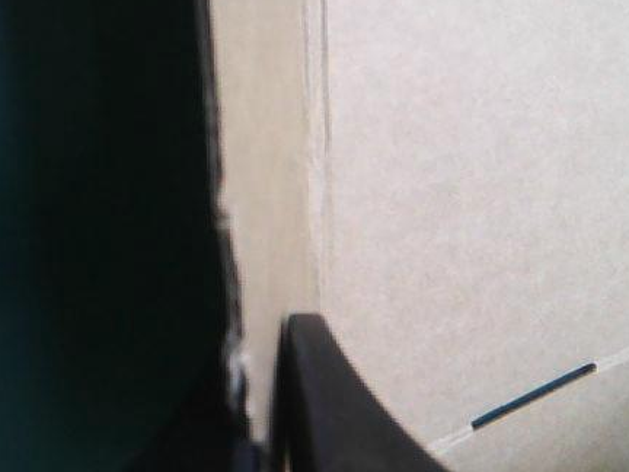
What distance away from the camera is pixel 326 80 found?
17.7 centimetres

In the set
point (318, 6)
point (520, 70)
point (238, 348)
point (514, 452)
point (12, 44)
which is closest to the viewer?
point (238, 348)

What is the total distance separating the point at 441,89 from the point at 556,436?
0.147m

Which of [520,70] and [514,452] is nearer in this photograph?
[520,70]

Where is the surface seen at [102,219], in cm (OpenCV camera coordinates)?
(-4.6, -0.4, 15.3)

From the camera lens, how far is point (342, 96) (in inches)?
7.11

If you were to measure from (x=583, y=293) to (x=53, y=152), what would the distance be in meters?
0.191

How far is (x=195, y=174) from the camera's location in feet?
0.525

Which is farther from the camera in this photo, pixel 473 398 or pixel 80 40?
pixel 473 398

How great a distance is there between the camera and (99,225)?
153 mm

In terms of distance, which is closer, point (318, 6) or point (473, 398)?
point (318, 6)

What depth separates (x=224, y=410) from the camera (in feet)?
0.290

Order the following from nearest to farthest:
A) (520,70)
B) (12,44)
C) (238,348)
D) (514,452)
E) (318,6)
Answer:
1. (238,348)
2. (12,44)
3. (318,6)
4. (520,70)
5. (514,452)

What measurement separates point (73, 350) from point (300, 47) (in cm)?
8.6

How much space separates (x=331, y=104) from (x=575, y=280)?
124 mm

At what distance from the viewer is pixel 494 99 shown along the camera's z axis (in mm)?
210

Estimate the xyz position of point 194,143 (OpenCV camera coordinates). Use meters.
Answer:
(-0.027, -0.021, 0.157)

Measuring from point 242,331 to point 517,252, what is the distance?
163mm

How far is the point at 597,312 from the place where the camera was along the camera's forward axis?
0.269 m

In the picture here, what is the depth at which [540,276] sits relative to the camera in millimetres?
245

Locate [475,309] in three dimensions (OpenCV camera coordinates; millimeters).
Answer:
(50, 23, 233)

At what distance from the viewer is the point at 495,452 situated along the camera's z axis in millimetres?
260

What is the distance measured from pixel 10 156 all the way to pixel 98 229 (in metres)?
0.024
